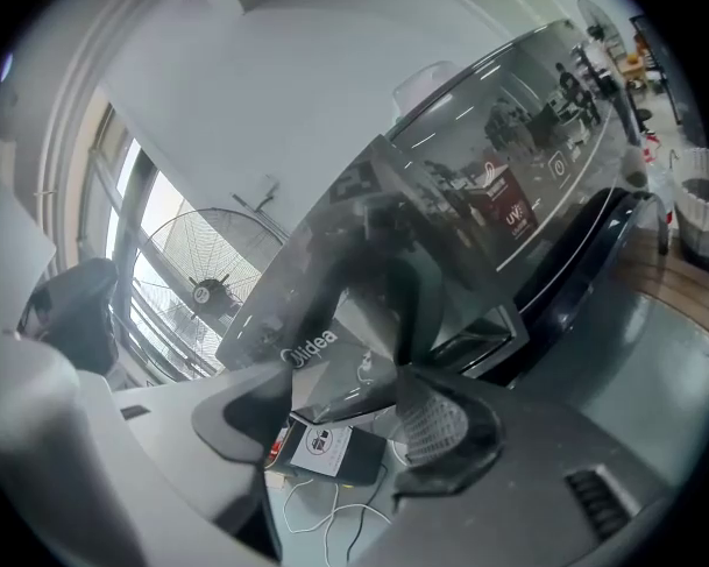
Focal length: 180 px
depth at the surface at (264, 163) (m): 0.68
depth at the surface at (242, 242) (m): 0.80
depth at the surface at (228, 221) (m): 0.77
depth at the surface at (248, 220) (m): 0.77
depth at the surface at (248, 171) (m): 0.69
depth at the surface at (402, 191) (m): 0.07
